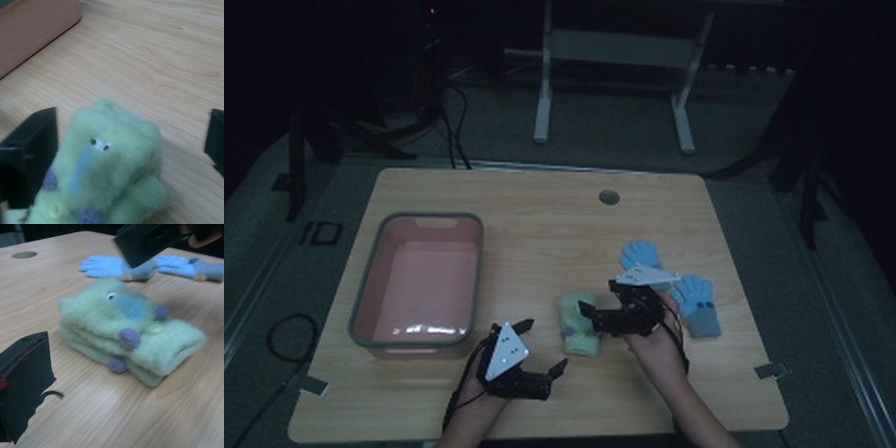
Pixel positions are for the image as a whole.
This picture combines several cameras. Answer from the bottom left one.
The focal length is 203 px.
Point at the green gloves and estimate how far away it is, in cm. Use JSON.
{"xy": [128, 330], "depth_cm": 15.2}
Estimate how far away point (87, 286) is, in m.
0.30
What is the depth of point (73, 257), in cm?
40.8
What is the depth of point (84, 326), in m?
0.16
